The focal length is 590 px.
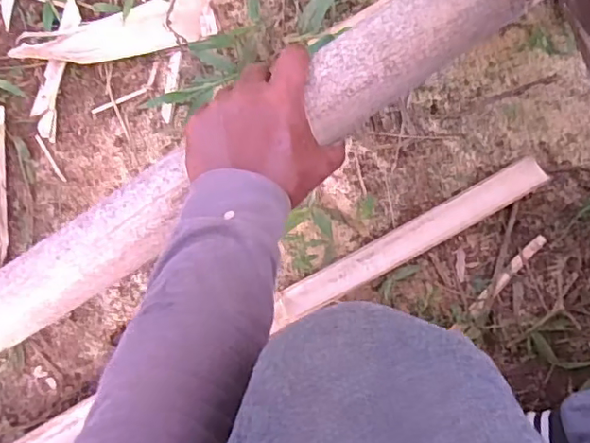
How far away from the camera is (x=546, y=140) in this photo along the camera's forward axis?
58.0 centimetres

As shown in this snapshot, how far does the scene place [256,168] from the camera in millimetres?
415

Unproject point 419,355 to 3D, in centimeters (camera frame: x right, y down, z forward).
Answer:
(4.8, 5.1, 22.7)

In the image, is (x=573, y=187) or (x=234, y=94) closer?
(x=234, y=94)

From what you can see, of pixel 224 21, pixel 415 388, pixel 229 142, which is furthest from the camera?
pixel 224 21

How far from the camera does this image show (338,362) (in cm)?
23.3

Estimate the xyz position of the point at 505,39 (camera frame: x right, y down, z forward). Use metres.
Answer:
(0.212, -0.184, 0.592)

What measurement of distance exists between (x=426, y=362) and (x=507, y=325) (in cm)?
37.9

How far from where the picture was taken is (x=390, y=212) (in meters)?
0.596

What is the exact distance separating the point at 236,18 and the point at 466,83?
253 millimetres

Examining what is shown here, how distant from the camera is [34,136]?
2.143 ft

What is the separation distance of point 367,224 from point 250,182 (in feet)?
0.731

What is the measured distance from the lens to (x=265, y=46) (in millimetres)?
615

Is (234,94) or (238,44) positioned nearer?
(234,94)

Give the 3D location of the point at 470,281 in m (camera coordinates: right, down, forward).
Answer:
(0.172, 0.059, 0.579)

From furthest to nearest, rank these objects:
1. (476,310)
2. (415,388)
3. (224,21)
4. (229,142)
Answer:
(224,21) → (476,310) → (229,142) → (415,388)

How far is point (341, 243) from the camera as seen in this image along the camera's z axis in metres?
0.599

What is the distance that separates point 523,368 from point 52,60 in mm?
588

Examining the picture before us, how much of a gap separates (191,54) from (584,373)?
0.507 meters

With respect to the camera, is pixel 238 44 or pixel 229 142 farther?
pixel 238 44

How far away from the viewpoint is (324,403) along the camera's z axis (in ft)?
0.730

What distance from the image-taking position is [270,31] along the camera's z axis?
619 mm

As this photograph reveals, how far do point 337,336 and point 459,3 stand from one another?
28.2 cm
